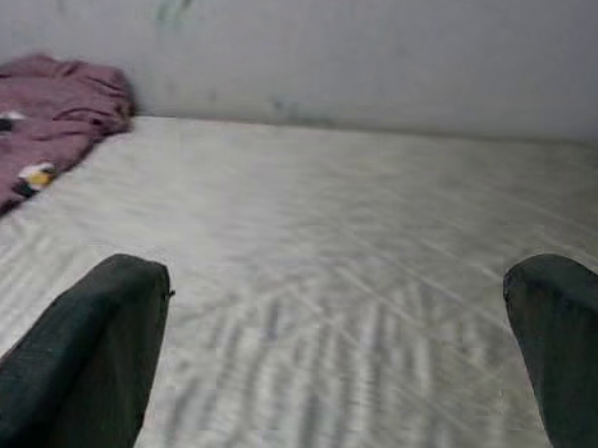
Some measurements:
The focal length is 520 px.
> Say the depth of the spot at (347, 188).
104.7 cm
> How far away does the spot at (24, 316) sit from the point where this was shot?
70.3 cm
> Give me the direct distance from the spot at (117, 173) to the spot at (24, 316).
46.3 cm
> Checking: how far is the spot at (273, 242) from my camera right now?
86.9 cm
> Between the spot at (273, 242) and the spot at (190, 406), what's the distance?
35.1 cm
> Depth estimate for the spot at (117, 173), please.
110.4 cm
> How far is the spot at (447, 318) to the spot at (88, 118)?
96.8 cm
